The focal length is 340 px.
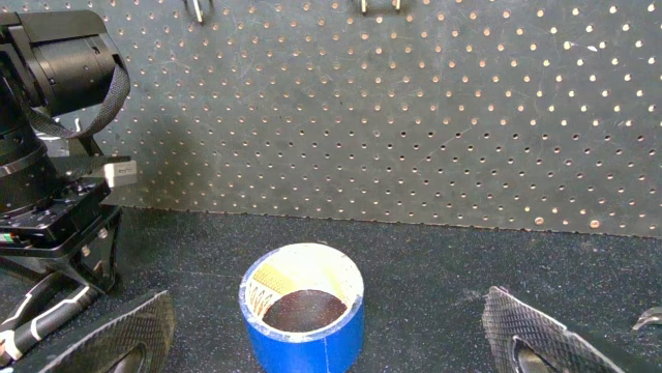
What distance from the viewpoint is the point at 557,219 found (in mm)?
340

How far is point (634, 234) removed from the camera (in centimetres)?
33.3

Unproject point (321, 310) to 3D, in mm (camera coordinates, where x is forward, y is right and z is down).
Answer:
(285, -7, 101)

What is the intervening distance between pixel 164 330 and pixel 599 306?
321mm

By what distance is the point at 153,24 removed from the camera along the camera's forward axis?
0.33 metres

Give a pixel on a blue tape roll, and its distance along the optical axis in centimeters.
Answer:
[303, 306], 28.9 centimeters

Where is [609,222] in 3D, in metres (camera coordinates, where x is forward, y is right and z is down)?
(0.332, 0.277, 0.032)

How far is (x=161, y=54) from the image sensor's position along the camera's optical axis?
342 millimetres

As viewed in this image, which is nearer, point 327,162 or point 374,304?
point 374,304

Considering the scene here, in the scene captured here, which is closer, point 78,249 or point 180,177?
point 78,249

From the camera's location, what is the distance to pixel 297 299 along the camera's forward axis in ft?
0.97

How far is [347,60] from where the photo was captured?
31.0 cm

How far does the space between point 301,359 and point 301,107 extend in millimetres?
227

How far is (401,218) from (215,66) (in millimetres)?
250

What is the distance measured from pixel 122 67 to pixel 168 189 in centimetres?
18.7

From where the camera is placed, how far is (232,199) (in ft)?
1.34

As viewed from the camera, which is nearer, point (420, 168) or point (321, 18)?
point (321, 18)

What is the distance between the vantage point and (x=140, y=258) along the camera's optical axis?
354 millimetres
